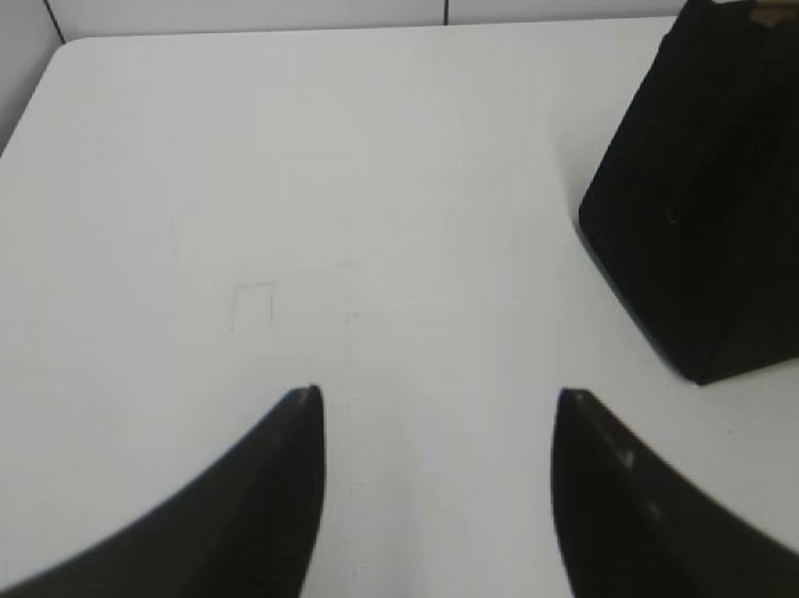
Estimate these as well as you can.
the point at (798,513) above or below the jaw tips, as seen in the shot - below
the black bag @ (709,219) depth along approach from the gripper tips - 259 mm
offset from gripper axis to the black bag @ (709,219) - right 159 mm / down 42 mm
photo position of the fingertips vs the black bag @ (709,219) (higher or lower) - lower
